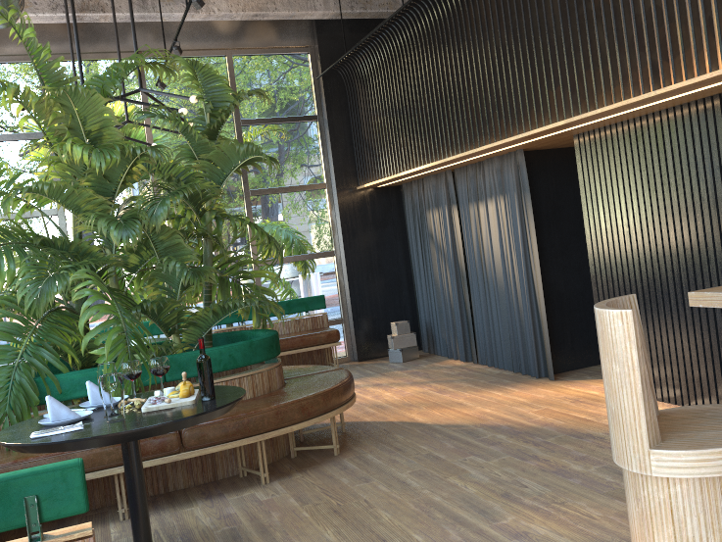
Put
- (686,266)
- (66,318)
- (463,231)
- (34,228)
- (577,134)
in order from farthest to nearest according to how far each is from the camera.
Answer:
(34,228) → (463,231) → (577,134) → (66,318) → (686,266)

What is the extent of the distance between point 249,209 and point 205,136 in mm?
3871

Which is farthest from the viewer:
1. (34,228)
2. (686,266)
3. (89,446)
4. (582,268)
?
(34,228)

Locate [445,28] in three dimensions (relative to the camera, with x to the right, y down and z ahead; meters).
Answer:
(0.73, -2.11, 7.48)

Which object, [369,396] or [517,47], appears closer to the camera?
[517,47]

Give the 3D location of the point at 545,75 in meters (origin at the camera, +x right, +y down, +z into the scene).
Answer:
(1.29, -1.37, 5.96)

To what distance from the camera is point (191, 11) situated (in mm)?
9223

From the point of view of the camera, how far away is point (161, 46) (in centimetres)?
990

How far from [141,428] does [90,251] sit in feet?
9.02

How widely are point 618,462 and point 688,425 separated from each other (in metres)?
0.25

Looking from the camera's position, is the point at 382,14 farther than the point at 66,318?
Yes

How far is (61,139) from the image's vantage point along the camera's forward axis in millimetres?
6327

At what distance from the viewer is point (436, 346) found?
9948 millimetres

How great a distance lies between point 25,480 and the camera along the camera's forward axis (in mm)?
2813

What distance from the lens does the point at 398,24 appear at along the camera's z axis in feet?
27.3

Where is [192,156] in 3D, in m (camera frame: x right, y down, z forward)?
(-1.24, -0.86, 6.66)

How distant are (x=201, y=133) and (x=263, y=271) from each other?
1248 mm

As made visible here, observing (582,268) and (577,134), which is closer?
(577,134)

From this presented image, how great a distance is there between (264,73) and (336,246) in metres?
2.20

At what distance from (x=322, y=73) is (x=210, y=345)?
409cm

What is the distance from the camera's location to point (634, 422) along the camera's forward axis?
245cm

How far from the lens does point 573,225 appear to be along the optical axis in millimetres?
7775

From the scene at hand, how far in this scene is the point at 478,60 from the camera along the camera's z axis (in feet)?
23.0
